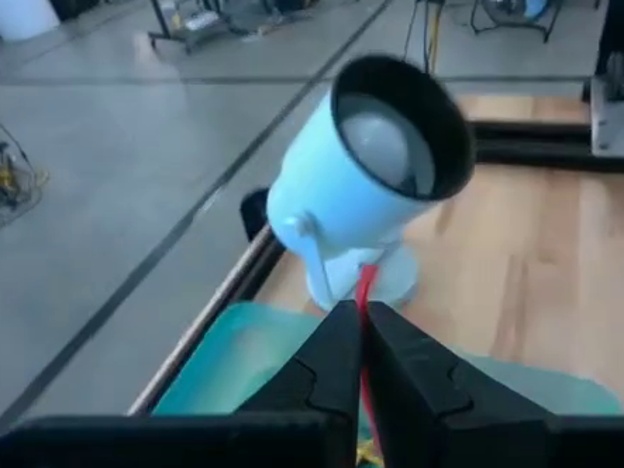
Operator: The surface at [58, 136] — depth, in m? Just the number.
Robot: 3.03
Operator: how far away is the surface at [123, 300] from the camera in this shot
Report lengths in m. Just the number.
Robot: 1.74
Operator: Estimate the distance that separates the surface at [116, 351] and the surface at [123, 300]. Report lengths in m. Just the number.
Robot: 0.24
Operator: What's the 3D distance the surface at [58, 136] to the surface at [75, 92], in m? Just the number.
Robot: 0.79
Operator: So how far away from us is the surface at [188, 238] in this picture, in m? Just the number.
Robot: 1.96
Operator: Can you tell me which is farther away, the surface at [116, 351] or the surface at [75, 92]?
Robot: surface at [75, 92]
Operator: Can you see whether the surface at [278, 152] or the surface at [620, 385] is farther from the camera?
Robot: surface at [278, 152]
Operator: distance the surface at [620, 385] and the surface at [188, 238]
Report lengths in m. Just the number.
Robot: 1.81
